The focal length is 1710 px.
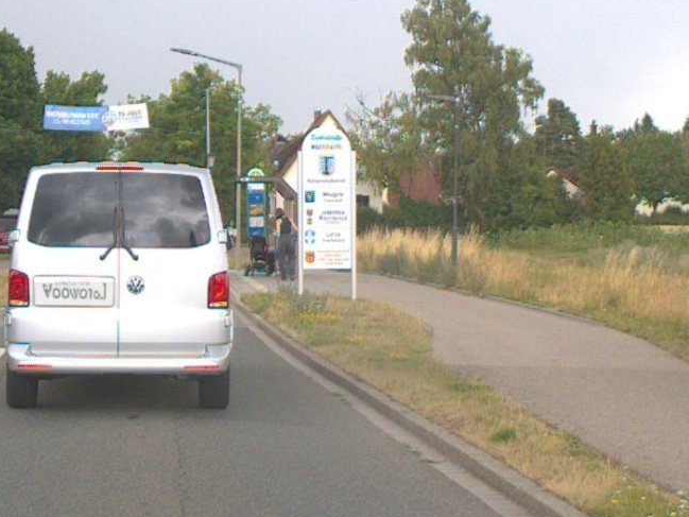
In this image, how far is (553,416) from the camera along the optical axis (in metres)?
13.6

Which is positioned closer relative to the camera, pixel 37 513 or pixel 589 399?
pixel 37 513

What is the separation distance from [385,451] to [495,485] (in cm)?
154

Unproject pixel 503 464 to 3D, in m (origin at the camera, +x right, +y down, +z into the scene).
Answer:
(0.96, 1.19, 10.57)

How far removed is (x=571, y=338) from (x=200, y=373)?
10341mm

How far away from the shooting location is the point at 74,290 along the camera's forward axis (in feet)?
43.3

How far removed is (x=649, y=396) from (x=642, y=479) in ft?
17.3

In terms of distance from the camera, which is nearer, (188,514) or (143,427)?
(188,514)

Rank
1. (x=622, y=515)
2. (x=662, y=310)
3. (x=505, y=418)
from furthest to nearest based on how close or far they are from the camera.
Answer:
1. (x=662, y=310)
2. (x=505, y=418)
3. (x=622, y=515)

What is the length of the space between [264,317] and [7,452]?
1490 centimetres

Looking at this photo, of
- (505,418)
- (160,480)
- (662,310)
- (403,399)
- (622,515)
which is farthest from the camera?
(662,310)

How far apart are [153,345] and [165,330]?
0.47ft

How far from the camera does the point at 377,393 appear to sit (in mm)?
14797

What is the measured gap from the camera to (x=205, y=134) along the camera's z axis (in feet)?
248

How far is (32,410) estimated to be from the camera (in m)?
13.8

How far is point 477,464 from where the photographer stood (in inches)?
425

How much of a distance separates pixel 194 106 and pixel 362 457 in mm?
65536

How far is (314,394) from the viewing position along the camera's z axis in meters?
15.6

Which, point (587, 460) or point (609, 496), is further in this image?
point (587, 460)

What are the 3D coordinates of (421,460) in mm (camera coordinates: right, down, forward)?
(502, 1260, 11391)

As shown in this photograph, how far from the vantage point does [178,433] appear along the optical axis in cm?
1261

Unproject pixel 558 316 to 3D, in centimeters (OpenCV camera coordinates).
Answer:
(341, 89, 2793)

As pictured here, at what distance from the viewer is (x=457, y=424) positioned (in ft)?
41.4
